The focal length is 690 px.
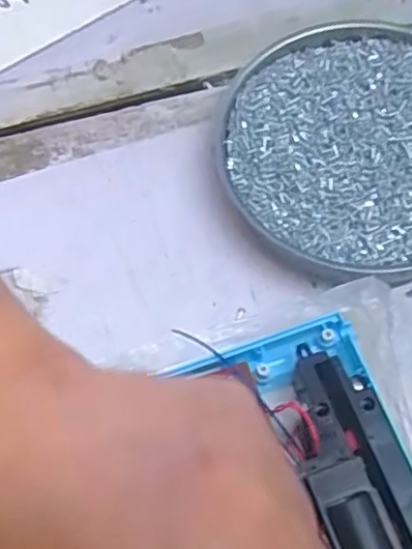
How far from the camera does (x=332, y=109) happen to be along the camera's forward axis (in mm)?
337

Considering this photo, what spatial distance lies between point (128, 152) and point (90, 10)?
9.3 centimetres

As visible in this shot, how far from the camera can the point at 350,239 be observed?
30.7 centimetres

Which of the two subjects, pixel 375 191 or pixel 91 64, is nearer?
pixel 375 191

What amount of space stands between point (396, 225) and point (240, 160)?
0.262ft

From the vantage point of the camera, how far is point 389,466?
0.744ft

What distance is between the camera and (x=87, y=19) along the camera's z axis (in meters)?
0.388

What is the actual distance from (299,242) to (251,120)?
0.068m

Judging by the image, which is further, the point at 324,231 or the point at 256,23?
the point at 256,23

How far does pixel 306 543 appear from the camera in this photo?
6.53 inches

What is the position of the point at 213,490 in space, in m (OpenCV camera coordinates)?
(0.002, 0.049, 0.154)

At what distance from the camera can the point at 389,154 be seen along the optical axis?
0.325m

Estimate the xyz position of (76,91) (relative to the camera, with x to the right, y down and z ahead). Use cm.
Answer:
(-6.7, -9.5, 36.7)

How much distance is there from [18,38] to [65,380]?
261mm

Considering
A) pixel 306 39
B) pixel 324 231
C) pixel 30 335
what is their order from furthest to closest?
pixel 306 39
pixel 324 231
pixel 30 335

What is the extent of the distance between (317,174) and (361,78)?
2.28 inches

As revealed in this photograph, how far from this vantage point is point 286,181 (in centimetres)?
32.5

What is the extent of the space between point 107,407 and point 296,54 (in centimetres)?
23.3

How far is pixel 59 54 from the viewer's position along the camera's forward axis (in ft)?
1.236

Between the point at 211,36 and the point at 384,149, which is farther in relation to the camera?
the point at 211,36

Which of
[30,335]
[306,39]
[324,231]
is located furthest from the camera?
[306,39]

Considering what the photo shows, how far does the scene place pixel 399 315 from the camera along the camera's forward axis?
30.2 centimetres

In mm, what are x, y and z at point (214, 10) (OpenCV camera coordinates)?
(5, -144, 382)
